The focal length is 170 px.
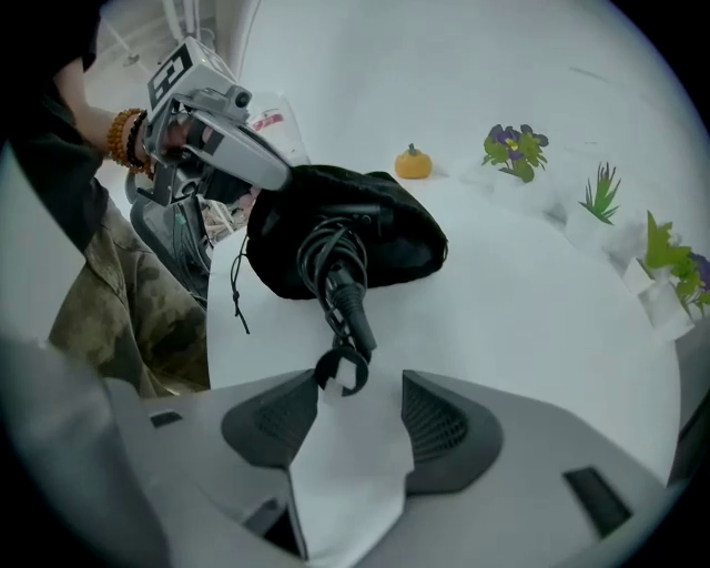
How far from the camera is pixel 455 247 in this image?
0.189 meters

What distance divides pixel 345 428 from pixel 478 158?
1.762ft

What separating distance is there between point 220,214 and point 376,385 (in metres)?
3.661

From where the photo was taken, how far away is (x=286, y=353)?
134 mm

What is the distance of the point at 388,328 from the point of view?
0.445 ft

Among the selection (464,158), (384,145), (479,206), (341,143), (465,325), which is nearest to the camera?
(465,325)

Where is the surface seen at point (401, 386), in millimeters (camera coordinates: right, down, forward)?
(31, 69, 105)

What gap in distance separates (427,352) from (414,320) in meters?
0.030

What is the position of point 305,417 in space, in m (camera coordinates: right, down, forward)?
(-0.033, 0.083, 0.088)

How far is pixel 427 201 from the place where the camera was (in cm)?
29.2

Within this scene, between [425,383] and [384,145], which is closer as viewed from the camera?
[425,383]

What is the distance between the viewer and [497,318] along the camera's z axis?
4.78 inches

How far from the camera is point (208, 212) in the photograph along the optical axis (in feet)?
7.917

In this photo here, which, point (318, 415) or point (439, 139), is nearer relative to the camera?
point (318, 415)

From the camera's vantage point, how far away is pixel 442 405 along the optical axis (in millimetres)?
61

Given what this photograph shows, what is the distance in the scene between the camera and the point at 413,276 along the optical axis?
0.161 metres

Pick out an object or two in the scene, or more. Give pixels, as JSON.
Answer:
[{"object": "hanging ring", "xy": [342, 372]}, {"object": "bag", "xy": [376, 240]}]

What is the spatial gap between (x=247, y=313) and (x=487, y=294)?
0.842ft
